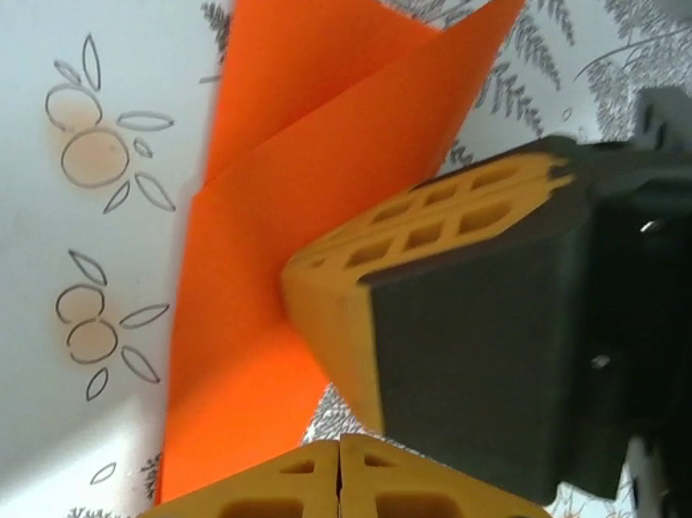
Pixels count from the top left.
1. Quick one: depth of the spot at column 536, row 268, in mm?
77 mm.
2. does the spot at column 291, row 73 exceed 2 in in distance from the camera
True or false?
True.
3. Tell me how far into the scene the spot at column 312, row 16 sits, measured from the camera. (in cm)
12.6 cm.
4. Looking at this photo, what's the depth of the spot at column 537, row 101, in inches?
7.1 in.
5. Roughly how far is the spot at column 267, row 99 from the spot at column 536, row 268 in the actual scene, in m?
0.075 m.
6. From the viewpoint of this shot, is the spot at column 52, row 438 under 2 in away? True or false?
False.
